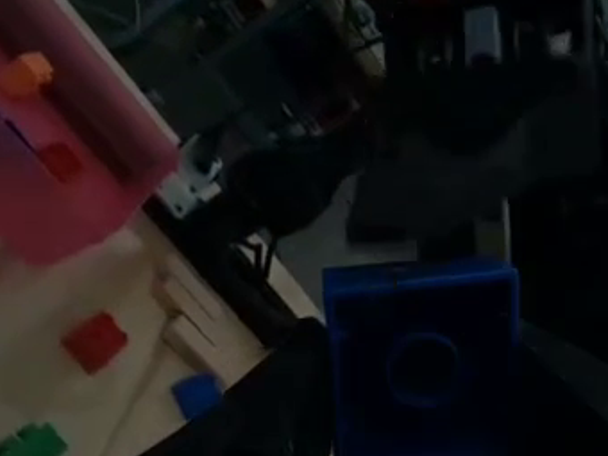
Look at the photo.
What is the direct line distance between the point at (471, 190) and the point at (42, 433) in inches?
11.8
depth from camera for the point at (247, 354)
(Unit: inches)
24.2
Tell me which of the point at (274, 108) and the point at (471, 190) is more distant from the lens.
point at (274, 108)
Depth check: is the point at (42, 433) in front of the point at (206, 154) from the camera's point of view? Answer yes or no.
Yes.
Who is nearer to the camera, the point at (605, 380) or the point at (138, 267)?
point at (605, 380)
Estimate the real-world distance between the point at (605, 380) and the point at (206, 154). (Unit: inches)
26.7
